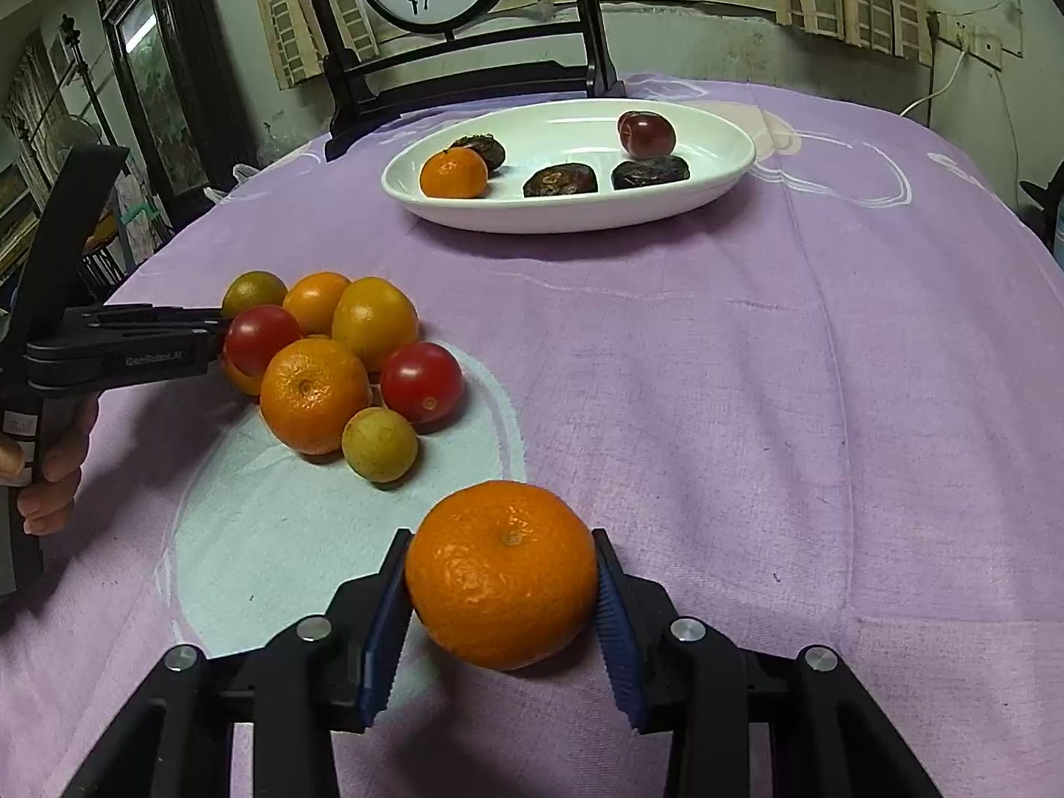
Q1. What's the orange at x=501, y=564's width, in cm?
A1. About 4.3 cm

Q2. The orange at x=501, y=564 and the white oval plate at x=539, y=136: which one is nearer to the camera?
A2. The orange

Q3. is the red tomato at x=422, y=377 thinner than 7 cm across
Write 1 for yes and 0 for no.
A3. 1

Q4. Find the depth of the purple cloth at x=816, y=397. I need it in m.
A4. About 0.139 m

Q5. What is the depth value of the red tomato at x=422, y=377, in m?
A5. About 0.156 m

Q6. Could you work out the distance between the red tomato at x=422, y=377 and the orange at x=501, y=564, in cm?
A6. About 8.2 cm

